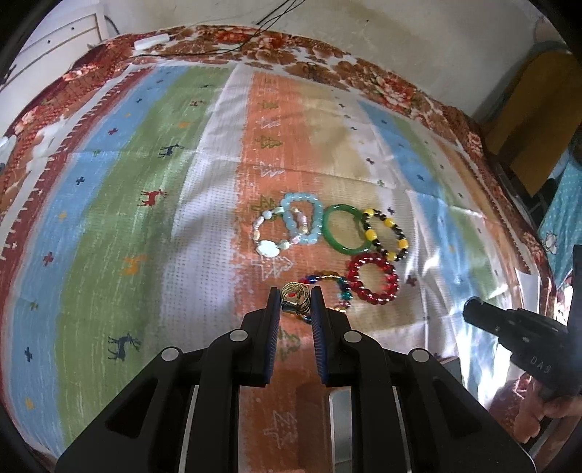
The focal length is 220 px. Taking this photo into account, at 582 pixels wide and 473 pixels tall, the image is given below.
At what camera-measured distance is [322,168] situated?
32.5cm

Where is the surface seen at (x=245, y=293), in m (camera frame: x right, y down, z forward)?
(-0.045, 0.048, 0.197)

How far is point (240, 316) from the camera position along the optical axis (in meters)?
0.18

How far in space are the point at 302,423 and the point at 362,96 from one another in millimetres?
817

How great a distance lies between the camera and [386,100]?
66.4 cm

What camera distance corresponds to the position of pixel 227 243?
0.22 metres

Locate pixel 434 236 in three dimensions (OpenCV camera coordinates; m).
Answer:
(0.240, -0.006, 0.331)

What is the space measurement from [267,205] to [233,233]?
2.28 inches

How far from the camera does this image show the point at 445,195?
428mm

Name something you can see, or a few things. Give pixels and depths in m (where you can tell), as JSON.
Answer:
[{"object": "striped cloth", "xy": [146, 204], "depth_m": 0.205}, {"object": "gold ring", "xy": [295, 302]}]

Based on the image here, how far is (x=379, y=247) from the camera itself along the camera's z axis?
0.27m

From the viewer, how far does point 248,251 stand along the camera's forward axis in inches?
8.66

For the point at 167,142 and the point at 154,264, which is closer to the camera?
the point at 154,264

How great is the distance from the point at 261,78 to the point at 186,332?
0.57m

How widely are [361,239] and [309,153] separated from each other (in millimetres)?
160

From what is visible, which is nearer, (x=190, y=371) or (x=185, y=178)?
(x=190, y=371)

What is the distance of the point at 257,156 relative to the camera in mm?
298

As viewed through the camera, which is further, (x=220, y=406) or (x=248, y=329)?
(x=248, y=329)
